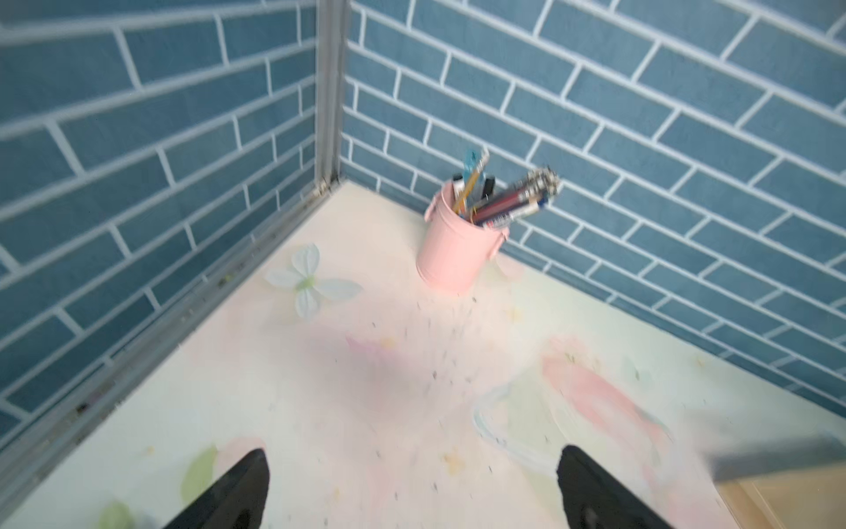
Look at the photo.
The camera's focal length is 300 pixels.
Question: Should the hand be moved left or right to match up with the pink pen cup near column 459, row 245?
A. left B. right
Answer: B

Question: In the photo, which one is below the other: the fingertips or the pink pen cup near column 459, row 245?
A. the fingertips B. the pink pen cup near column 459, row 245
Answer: A

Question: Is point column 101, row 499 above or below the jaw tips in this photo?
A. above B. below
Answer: B

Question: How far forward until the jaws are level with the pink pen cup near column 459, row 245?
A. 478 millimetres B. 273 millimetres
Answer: B

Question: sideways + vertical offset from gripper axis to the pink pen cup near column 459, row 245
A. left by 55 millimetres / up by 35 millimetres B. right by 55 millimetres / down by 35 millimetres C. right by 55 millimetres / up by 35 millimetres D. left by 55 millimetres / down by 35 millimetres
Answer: B

